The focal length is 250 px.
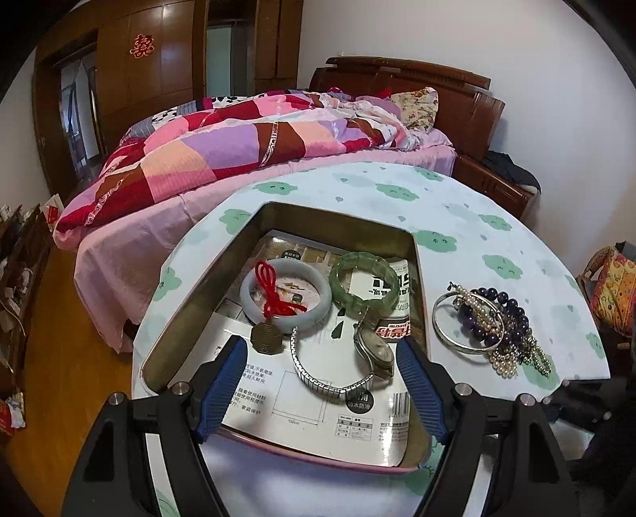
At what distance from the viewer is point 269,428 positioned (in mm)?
122

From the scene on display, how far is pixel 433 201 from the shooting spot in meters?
0.359

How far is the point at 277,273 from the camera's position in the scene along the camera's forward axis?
21.6 cm

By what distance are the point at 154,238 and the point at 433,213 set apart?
699 millimetres

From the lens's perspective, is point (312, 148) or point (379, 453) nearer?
point (379, 453)

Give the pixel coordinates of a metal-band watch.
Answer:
[374,350]

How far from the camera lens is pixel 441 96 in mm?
1208

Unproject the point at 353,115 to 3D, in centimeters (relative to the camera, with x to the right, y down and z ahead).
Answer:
(17.9, -85.7, 111.6)

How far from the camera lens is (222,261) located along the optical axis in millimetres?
170

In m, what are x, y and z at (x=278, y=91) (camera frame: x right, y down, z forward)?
(-0.386, -1.657, 1.743)

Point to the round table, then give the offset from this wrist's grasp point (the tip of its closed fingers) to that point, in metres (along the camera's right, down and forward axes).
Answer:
(457,239), offset (0.187, -0.082, 0.163)

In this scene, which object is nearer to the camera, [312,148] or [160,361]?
[160,361]

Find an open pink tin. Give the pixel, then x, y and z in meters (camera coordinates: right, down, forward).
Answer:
(338,217), at (0.017, -0.054, 0.228)

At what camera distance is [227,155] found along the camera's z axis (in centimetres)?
67.4

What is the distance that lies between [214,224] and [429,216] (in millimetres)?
291

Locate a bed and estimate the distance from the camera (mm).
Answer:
(239, 147), 690 mm

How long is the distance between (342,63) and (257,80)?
117.8 cm

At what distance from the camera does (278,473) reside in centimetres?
10.5

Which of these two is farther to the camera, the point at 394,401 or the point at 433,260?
the point at 433,260

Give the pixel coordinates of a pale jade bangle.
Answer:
[314, 314]

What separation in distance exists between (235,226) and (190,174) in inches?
20.55

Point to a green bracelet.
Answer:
[364,282]

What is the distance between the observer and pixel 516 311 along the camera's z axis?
0.189 metres
